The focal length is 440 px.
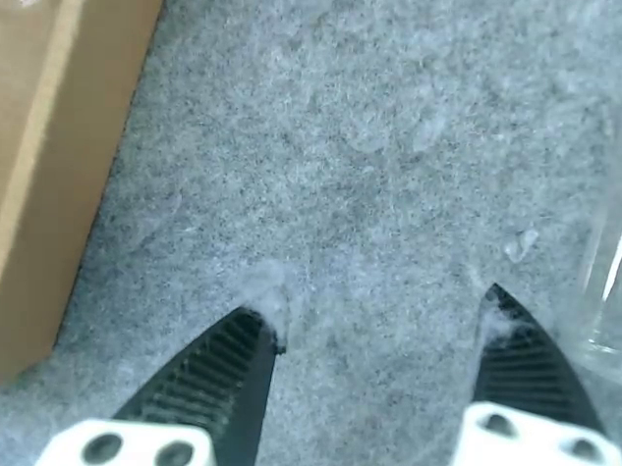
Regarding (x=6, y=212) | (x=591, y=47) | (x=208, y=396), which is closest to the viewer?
(x=208, y=396)

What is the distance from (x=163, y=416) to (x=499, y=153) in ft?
0.389

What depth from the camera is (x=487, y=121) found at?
5.43 inches

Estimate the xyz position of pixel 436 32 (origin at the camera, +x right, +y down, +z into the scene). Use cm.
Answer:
(3.9, -6.2, 13.7)

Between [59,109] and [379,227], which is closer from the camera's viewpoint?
[59,109]

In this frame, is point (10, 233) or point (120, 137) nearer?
point (10, 233)

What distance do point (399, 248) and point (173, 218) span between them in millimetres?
75

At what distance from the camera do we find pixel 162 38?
143 mm

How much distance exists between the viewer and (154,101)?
145 mm

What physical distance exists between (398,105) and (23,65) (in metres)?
0.124

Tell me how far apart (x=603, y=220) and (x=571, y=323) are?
34 millimetres

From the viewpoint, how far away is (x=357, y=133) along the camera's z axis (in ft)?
0.463

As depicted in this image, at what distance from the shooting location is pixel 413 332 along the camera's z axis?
0.477 feet

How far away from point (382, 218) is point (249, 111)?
2.18 inches

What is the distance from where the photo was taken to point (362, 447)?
0.150 m

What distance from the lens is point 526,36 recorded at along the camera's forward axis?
0.443ft

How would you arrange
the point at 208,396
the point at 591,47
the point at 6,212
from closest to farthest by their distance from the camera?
the point at 208,396
the point at 6,212
the point at 591,47

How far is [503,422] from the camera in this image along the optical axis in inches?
2.97

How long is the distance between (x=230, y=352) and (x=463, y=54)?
0.111 metres

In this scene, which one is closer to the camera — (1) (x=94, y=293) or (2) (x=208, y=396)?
(2) (x=208, y=396)

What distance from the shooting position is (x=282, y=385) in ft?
0.492

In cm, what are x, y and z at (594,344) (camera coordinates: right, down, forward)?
(9.0, 3.6, 14.2)

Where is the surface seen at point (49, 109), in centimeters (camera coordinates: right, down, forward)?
(-6.3, -3.0, 10.6)
